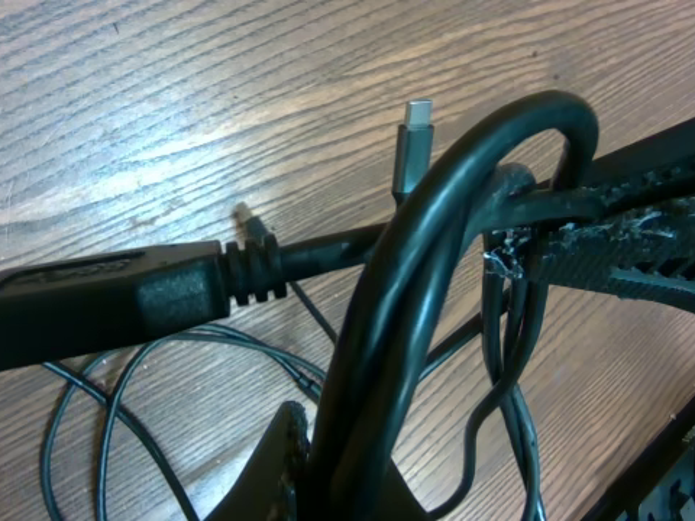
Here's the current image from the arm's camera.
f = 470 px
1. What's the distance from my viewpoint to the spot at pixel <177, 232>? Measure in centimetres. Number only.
24.1
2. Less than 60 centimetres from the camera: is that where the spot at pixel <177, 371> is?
yes
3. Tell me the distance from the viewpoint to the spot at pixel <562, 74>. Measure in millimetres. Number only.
371
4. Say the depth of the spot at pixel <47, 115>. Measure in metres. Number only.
0.218
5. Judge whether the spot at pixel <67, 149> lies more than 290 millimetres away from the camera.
no
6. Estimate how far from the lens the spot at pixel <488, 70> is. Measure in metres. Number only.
0.338
